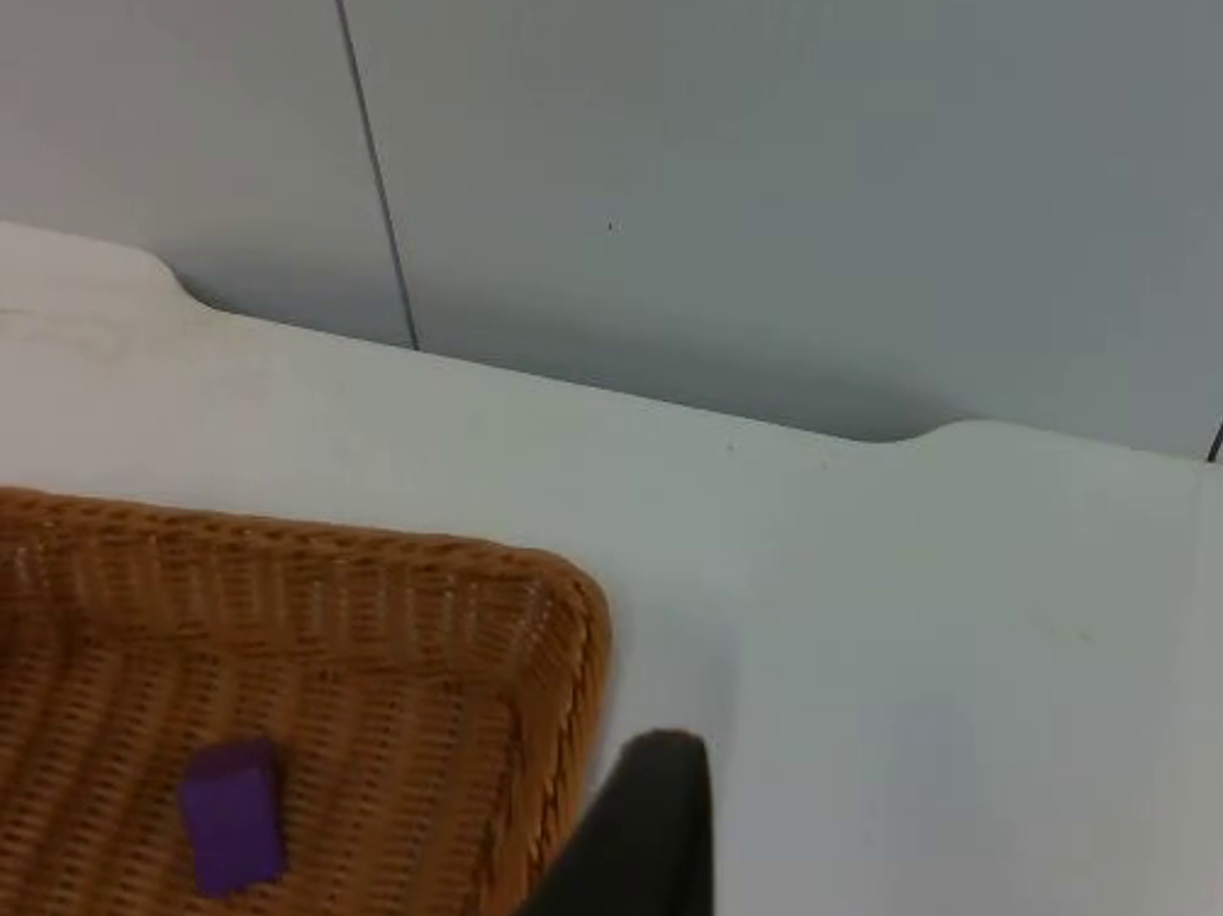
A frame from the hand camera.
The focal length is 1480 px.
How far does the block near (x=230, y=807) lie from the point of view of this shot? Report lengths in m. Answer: 0.539 metres
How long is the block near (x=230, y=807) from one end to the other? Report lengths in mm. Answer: 53 millimetres
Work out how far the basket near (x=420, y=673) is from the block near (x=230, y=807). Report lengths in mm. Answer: 94 millimetres
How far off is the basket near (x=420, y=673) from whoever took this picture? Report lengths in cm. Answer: 60.8 centimetres
